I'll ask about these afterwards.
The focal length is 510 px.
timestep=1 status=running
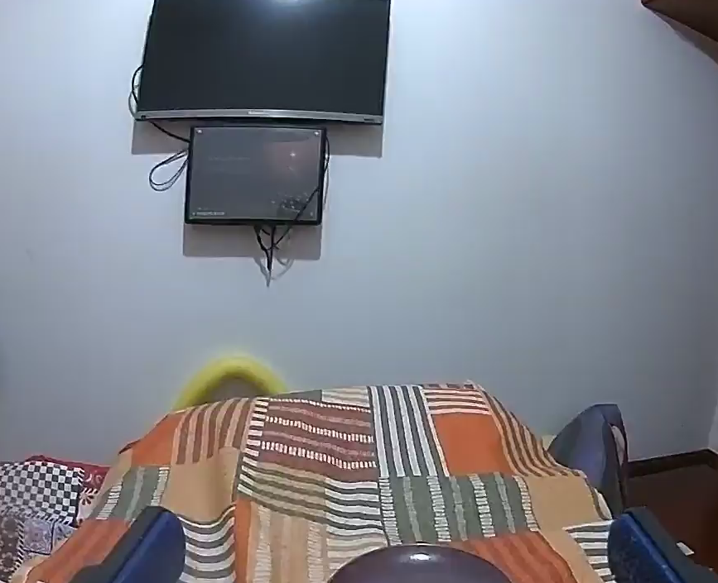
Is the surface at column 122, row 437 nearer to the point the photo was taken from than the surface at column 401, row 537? No
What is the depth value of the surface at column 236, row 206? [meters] ~1.40 metres
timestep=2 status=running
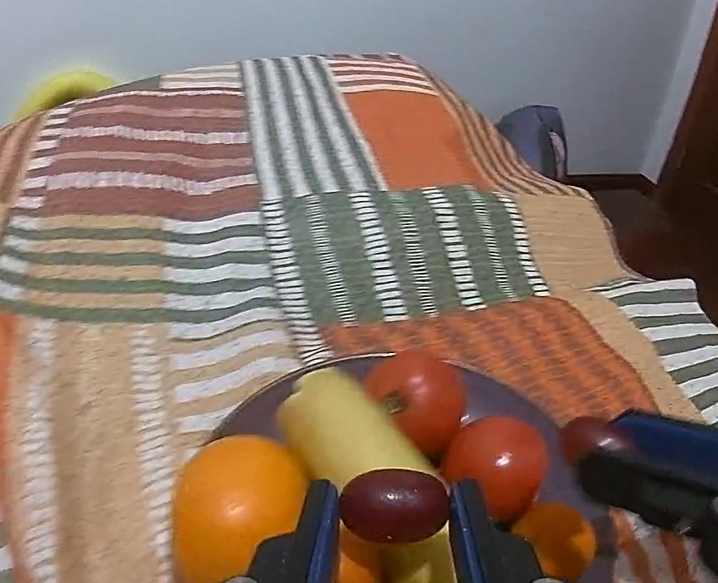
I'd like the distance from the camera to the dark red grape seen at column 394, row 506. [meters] ~0.11 metres
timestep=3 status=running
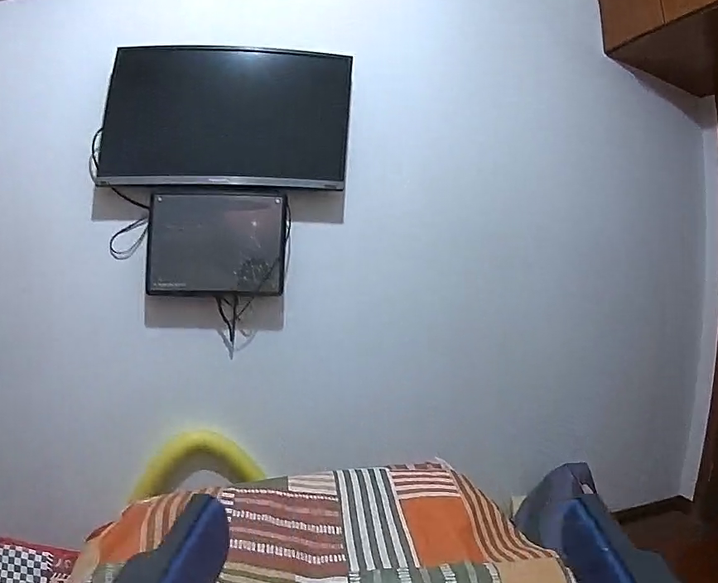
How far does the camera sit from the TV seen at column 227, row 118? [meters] ~1.38 metres
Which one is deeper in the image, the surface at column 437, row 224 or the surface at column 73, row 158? The surface at column 437, row 224
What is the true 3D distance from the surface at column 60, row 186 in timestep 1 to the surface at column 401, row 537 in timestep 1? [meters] ~1.41 metres
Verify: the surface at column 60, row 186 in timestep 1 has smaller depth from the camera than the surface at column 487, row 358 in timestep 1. Yes
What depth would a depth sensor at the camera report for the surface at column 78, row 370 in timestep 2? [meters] ~0.25 metres
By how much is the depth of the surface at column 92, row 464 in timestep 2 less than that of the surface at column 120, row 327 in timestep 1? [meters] 1.24 metres
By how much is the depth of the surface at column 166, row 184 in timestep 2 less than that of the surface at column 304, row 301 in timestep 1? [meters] 1.16 metres
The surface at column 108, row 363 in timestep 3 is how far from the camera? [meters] ~1.37 metres
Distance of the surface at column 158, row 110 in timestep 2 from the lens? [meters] ~0.44 metres
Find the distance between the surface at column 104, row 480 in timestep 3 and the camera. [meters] ~1.36 metres
